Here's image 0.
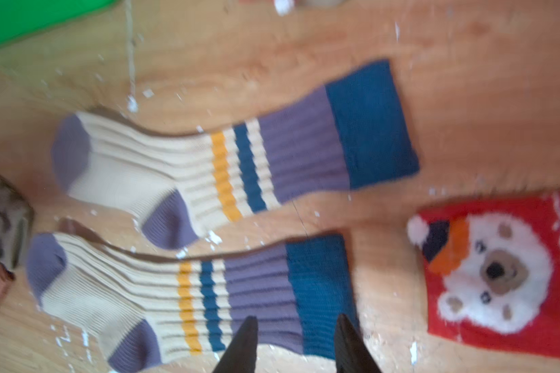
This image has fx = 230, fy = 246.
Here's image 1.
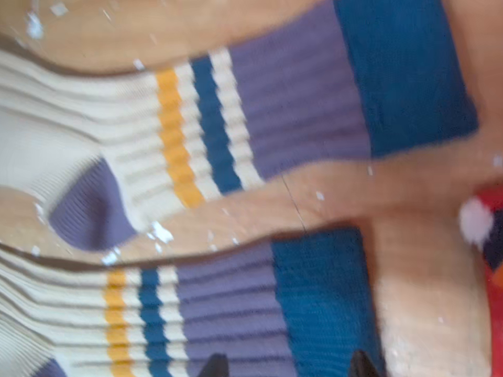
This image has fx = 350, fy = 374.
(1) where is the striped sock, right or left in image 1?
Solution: left
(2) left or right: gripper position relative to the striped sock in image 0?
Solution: right
